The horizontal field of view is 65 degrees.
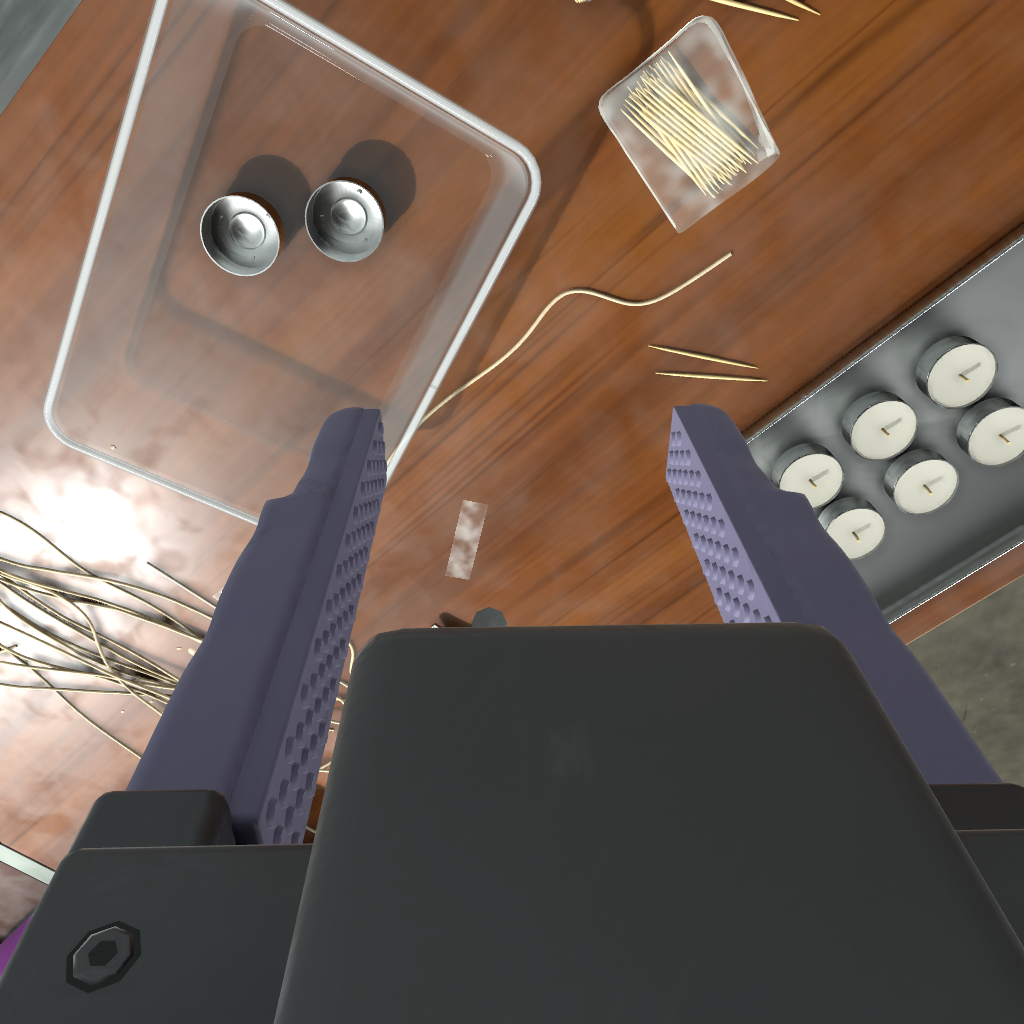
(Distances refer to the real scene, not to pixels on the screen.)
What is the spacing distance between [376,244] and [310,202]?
0.120 ft

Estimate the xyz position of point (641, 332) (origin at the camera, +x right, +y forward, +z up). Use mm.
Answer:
(71, 444, 99)

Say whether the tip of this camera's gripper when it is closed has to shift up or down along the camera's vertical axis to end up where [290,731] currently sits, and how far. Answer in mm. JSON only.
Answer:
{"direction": "down", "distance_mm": 39}

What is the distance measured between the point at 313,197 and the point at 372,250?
1.46 inches

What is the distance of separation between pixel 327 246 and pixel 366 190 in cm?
3.9

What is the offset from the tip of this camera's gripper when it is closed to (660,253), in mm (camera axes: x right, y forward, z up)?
(75, 255, 121)

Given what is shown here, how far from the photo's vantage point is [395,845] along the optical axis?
0.04 m

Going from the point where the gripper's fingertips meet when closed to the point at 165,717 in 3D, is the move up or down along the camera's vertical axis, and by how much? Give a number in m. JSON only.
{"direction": "down", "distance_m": 0.037}

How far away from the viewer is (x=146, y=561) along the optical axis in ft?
1.68

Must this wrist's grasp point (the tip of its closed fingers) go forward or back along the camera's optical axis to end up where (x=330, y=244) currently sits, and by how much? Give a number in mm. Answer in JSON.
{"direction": "forward", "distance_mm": 244}

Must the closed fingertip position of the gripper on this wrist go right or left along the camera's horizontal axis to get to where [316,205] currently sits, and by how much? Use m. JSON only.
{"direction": "left", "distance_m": 0.101}

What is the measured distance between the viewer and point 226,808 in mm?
76

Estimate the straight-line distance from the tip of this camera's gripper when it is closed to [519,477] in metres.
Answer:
0.32

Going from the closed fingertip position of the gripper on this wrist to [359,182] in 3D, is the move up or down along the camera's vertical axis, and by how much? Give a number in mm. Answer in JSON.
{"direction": "up", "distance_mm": 146}

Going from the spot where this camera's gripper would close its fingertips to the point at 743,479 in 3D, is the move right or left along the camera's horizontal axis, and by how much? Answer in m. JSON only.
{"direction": "right", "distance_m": 0.036}

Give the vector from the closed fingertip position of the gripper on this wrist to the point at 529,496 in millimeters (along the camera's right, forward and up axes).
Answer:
(8, 327, -5)

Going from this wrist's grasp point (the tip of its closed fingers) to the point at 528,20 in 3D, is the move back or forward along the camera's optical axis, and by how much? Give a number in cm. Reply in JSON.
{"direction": "forward", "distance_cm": 20.0}

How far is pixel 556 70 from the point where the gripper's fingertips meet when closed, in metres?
0.29

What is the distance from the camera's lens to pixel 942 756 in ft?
0.27

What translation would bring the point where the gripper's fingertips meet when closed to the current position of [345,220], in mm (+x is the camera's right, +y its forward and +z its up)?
(-87, 238, 133)
